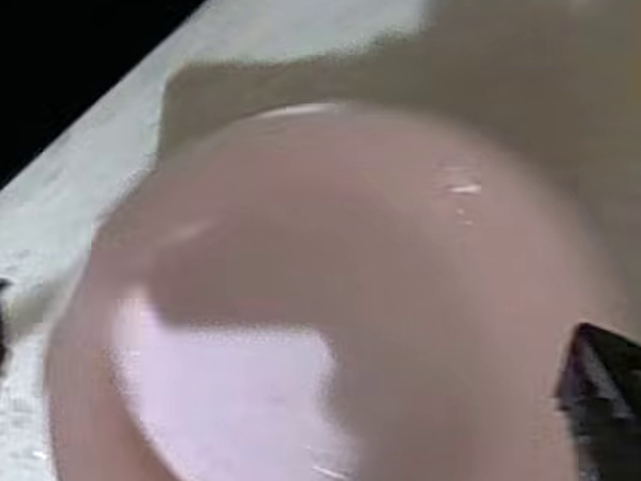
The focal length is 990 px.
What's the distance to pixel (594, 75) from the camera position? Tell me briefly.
28.0 cm from the camera.
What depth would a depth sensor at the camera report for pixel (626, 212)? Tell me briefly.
Somewhere near 28.3 cm.
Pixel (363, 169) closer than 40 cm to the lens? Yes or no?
yes
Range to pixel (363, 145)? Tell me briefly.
I'd estimate 25.0 cm.
